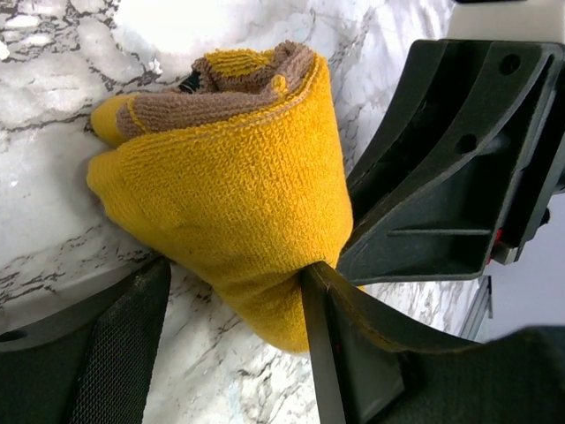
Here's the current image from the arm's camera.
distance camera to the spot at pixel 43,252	11.2 centimetres
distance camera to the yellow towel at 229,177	10.4 centimetres
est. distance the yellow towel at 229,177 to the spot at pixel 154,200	2.3 centimetres
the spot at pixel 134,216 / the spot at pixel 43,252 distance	3.1 centimetres
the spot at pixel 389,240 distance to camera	17.2 centimetres
